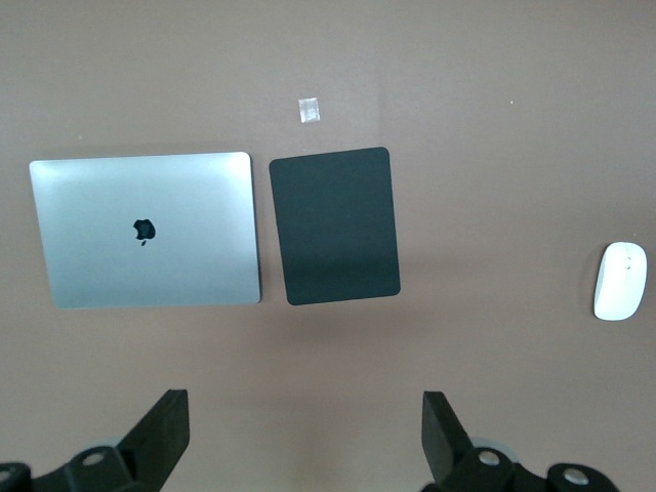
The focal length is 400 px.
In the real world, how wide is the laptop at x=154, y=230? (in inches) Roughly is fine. Just about 8 in.
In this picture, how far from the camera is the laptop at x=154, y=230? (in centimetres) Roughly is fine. Depth: 55 cm.
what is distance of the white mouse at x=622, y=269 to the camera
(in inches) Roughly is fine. Roughly 21 in.
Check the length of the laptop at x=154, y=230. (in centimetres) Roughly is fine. That's around 30 cm.
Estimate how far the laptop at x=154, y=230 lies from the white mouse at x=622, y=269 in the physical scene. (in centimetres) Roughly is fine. They're about 64 cm apart.
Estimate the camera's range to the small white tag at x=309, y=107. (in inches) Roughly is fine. It's roughly 21 in from the lens.
